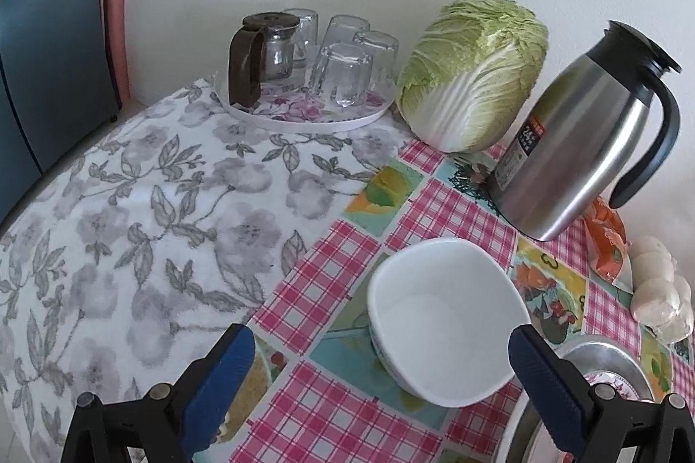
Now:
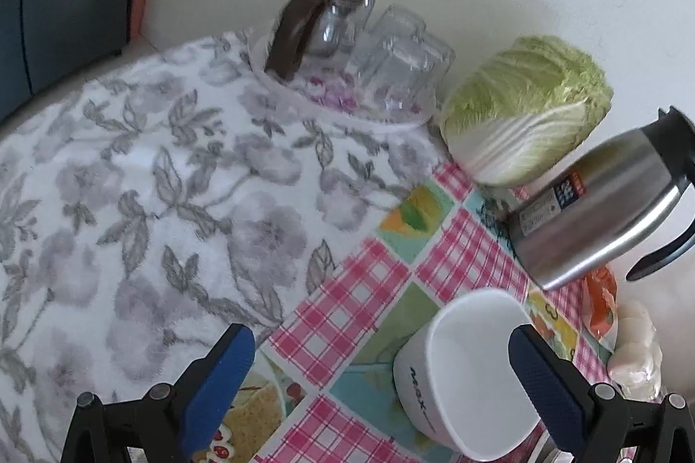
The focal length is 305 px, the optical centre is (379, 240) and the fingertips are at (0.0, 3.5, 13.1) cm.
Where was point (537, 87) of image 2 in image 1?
[463, 46]
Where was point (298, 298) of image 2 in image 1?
[276, 281]
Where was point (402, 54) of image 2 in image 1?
[341, 55]
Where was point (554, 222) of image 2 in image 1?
[526, 170]
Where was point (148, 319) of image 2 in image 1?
[158, 317]
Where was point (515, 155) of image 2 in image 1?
[466, 115]
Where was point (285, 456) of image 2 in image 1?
[273, 419]
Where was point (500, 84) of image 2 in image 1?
[431, 55]
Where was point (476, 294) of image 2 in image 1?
[427, 245]
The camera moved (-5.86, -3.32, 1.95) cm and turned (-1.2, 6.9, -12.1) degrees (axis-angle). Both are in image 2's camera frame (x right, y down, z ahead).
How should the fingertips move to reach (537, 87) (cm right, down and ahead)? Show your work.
Match in image 1: (463, 46)
Lens distortion: too large to triangulate
Depth ≈ 23.6 cm
Right of the camera ≈ 15.1 cm
Down from the camera ≈ -14.6 cm
From the fingertips = (right, down, depth) - fingertips = (15.1, -14.6, 23.6) - (0.0, 3.5, 13.1) = (15.1, -18.1, 10.5) cm
Would closing now pinch that exact spot? no
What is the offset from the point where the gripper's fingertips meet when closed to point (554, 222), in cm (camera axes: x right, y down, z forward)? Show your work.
Match in image 1: (526, 170)
Lens distortion: too large to triangulate
Depth ≈ 30.4 cm
Right of the camera ≈ 19.8 cm
Down from the camera ≈ -2.1 cm
From the fingertips = (right, down, depth) - fingertips = (19.8, -2.1, 30.4) - (0.0, 3.5, 13.1) = (19.8, -5.6, 17.3) cm
Would closing now pinch that exact spot? no
